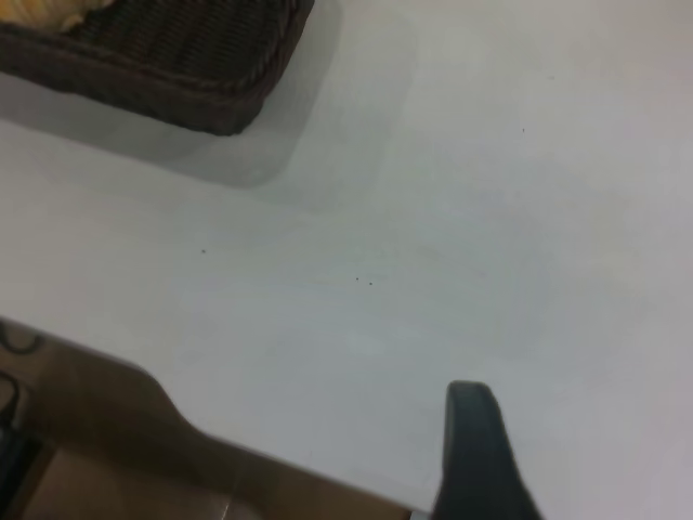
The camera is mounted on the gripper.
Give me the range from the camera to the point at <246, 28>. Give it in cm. 52.3
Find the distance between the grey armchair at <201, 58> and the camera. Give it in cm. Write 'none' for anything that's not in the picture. none
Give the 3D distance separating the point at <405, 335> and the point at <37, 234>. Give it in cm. 25.7
